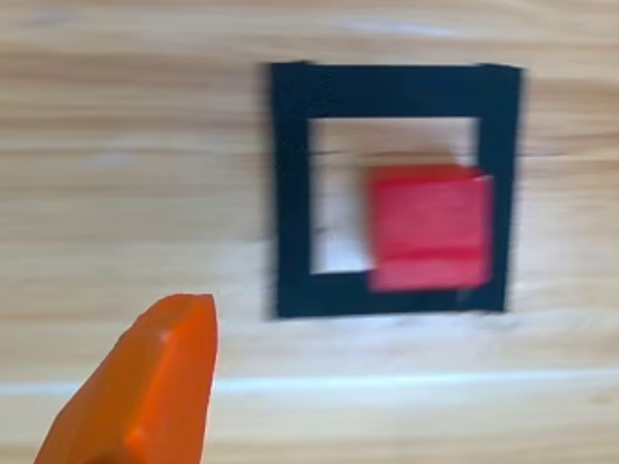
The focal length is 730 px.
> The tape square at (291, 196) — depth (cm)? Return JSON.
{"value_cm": 29.3}
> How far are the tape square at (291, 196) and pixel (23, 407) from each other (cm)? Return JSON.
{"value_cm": 14.3}
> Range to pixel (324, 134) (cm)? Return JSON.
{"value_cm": 28.7}
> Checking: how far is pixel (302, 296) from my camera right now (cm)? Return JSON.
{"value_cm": 30.2}
